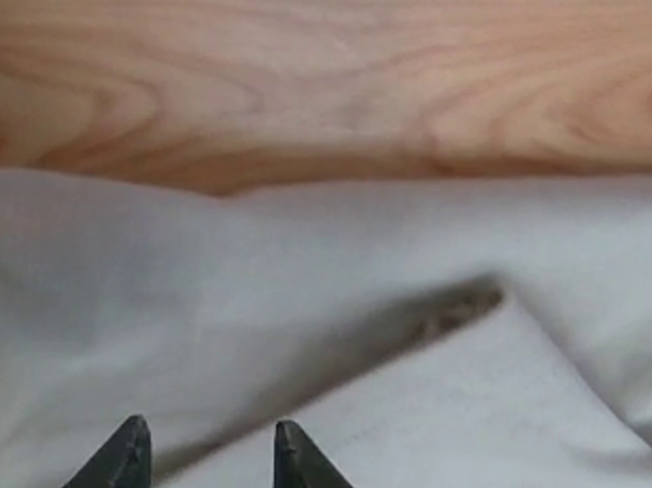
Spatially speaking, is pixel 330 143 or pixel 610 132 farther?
pixel 610 132

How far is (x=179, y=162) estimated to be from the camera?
15.8 centimetres

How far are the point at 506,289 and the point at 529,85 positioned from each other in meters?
0.043

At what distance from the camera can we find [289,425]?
0.149 meters

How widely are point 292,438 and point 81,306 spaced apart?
50 millimetres

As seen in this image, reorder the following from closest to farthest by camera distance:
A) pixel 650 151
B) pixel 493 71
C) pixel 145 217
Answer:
1. pixel 145 217
2. pixel 493 71
3. pixel 650 151

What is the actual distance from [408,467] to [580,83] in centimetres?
9.3

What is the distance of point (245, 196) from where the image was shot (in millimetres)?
160

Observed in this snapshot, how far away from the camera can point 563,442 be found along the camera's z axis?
0.700ft

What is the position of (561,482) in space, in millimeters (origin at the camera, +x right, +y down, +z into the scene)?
(62, 64, 224)

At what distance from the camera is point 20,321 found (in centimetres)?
15.1

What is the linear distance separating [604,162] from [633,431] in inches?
3.08

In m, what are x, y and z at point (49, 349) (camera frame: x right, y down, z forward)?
(-0.054, 0.020, 0.156)

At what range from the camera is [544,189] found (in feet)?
0.606

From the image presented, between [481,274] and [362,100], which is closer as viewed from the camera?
[362,100]

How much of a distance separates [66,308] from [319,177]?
2.23 inches

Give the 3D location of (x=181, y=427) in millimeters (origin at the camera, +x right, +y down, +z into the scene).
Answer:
(-32, 41, 178)

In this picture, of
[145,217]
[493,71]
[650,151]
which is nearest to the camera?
[145,217]

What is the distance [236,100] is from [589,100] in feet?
0.247

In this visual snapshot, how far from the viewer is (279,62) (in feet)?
0.509

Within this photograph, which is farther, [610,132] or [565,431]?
[565,431]

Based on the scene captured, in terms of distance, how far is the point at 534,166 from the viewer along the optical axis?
0.613 ft

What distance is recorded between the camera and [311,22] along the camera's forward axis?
154mm
